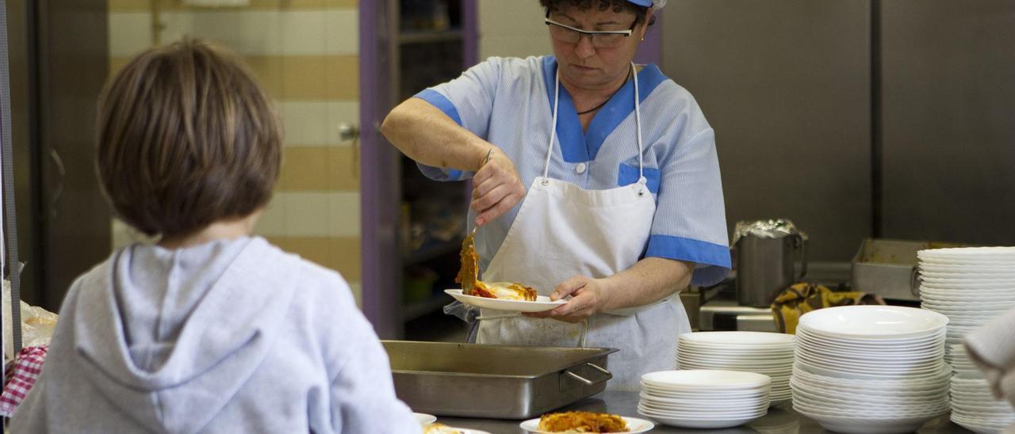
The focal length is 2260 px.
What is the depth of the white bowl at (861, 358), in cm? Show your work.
Opposite edges: (794, 360), (945, 357)
Physical span ≈ 22.5 cm
Span in pixels = √((945 − 794)² + (360 − 357)²) = 151 px
Distance = focal length × physical span / span in pixels = 2260 × 22.5 / 151 = 336.8 cm
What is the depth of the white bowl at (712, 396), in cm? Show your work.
Opposite edges: (639, 394), (769, 397)
Physical span ≈ 19.7 cm
Span in pixels = √((769 − 639)² + (397 − 394)²) = 130 px
Distance = focal length × physical span / span in pixels = 2260 × 19.7 / 130 = 342.5 cm
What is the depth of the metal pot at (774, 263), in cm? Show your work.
Opposite edges: (766, 219), (766, 307)
Physical span ≈ 19.6 cm
Span in pixels = 307 − 219 = 88 px
Distance = focal length × physical span / span in pixels = 2260 × 19.6 / 88 = 503.4 cm
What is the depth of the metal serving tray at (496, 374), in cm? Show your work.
Opposite edges: (390, 367), (612, 376)
Physical span ≈ 34.9 cm
Span in pixels = √((612 − 390)² + (376 − 367)²) = 222 px
Distance = focal length × physical span / span in pixels = 2260 × 34.9 / 222 = 355.3 cm
